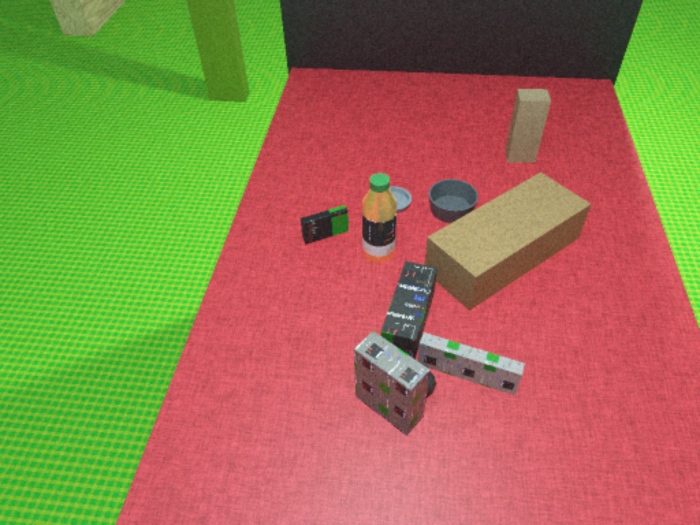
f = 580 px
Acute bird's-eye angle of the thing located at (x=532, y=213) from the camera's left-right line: 36 deg
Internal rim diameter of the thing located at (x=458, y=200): 3.2 inches
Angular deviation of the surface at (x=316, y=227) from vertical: 1 deg
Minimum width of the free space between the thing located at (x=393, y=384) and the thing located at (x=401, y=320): 1.6 inches
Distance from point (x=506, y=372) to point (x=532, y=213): 11.2 inches
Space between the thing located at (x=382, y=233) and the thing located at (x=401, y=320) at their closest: 2.4 inches
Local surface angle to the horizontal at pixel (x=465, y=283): 90 deg
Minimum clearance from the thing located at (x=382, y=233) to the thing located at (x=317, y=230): 1.7 inches
